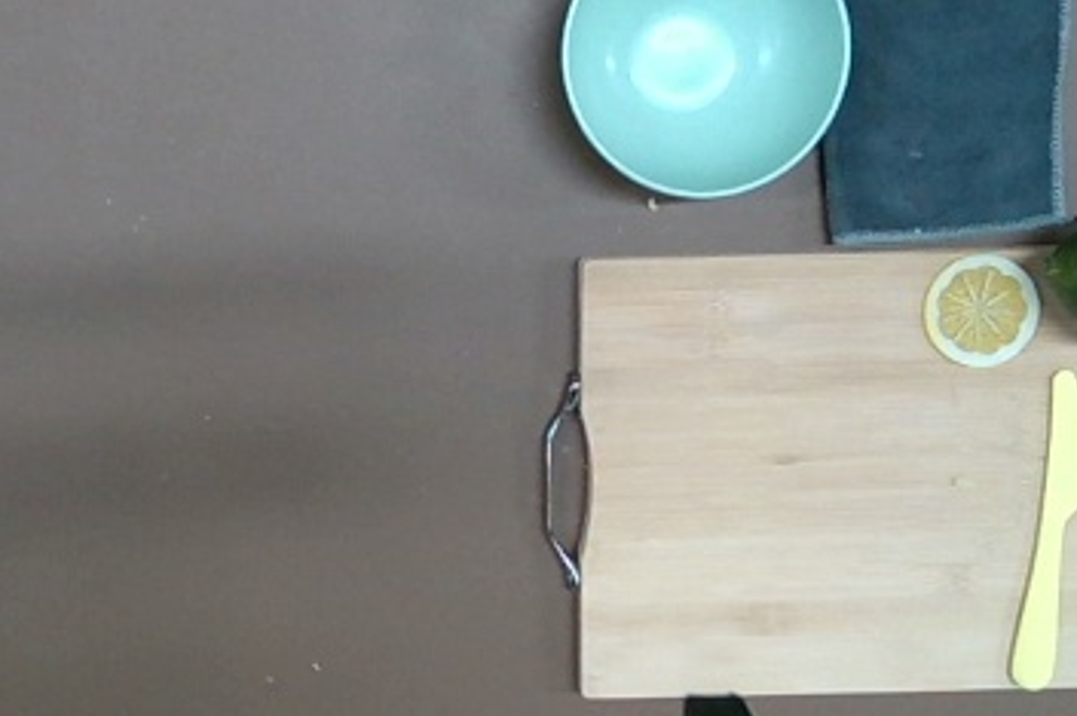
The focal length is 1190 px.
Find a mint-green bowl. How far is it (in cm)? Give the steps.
Position in the image: (705, 53)
Opposite edges: (564, 52), (849, 52)
Size in pixels = 849 - 564 = 285 px
Actual size ≈ 13.1 cm
Depth = focal length * actual size / size in pixels = 1190 * 13.1 / 285 = 54.7 cm
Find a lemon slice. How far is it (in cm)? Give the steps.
Position in the image: (983, 304)
Opposite edges: (925, 310), (1038, 310)
Size in pixels = 1038 - 925 = 113 px
Actual size ≈ 5.8 cm
Depth = focal length * actual size / size in pixels = 1190 * 5.8 / 113 = 61.1 cm
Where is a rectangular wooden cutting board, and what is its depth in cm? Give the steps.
Position in the image: (815, 494)
Opposite edges: (896, 252), (896, 689)
Size in pixels = 689 - 252 = 437 px
Actual size ≈ 23.6 cm
Depth = focal length * actual size / size in pixels = 1190 * 23.6 / 437 = 64.3 cm
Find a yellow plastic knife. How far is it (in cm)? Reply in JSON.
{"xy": [1066, 481], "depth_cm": 61.4}
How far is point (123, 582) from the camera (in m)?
0.633
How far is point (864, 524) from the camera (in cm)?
61.9
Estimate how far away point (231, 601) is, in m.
0.634
